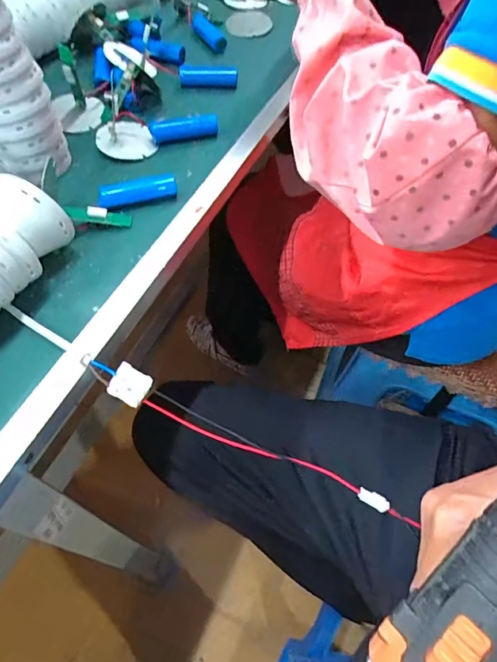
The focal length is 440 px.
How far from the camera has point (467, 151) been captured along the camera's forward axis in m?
0.265

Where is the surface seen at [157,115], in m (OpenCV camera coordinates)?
(-0.106, -0.252, 0.510)

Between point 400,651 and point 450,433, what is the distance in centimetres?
29.1

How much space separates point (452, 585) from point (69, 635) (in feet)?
2.796

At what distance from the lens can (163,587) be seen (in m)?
0.851

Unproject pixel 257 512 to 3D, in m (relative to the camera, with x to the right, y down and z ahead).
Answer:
(0.010, 0.191, 0.460)

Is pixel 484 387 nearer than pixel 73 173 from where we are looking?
No

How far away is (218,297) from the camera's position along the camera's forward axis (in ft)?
3.469

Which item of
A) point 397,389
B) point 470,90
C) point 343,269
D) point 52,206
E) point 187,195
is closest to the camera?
point 470,90

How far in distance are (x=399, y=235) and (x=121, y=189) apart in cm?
23.7

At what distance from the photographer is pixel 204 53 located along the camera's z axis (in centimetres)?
57.9

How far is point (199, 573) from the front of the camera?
86.8cm

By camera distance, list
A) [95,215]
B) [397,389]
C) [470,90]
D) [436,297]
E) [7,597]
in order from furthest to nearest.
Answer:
[7,597] → [397,389] → [436,297] → [95,215] → [470,90]

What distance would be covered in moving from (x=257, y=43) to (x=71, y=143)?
0.978 feet

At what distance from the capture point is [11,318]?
1.065 ft

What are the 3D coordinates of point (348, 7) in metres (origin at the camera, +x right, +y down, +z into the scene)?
(0.075, -0.242, 0.327)

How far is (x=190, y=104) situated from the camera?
0.507 metres

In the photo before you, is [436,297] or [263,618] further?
[263,618]

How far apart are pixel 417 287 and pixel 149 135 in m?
0.326

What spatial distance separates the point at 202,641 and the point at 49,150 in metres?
0.868

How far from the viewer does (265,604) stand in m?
0.856

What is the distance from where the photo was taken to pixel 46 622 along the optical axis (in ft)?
2.592

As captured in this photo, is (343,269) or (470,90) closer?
(470,90)
